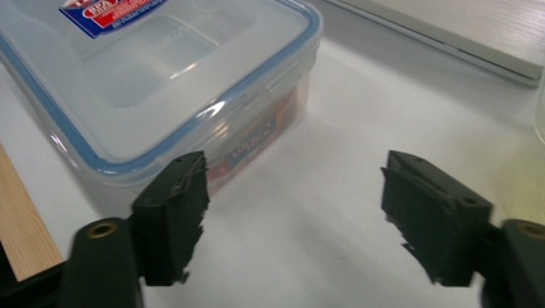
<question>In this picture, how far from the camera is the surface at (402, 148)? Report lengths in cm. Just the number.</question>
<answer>17.2</answer>
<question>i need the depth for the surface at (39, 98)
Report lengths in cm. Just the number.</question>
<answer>11.9</answer>
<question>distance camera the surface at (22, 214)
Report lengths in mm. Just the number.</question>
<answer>170</answer>
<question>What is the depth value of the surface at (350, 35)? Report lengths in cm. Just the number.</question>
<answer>22.7</answer>
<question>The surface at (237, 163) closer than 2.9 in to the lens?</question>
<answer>No</answer>
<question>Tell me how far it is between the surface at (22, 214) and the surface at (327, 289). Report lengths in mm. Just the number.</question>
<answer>185</answer>
